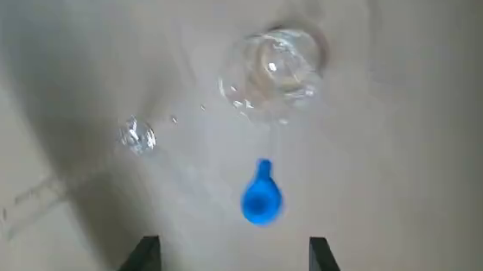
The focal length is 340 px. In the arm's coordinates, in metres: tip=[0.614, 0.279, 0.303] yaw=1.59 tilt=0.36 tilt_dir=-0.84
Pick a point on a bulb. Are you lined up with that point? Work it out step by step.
Bulb: pixel (262, 198)
Spot straight below the gripper: (312, 95)
Offset right in the picture ≈ -0.010 m
Offset up in the picture ≈ -0.026 m
Picture right, in the arm's axes = (cos(yaw), sin(yaw)) = (cos(1.59), sin(1.59)) = (-0.019, 1.000)
Picture up, in the arm's axes = (-sin(yaw), cos(yaw)) = (-1.000, -0.019)
Move = offset right · picture right + offset up · picture up = -0.010 · (-0.019, 1.000) + (-0.026) · (-1.000, -0.019) = (0.026, -0.010) m
New position = tip + move = (0.614, 0.279) + (0.026, -0.010) = (0.640, 0.269) m
Distance to move = √(0.026² + (-0.010)²) = 0.028 m
Lined up (within 0.02 m)? 0.028 ≥ 0.02, so no
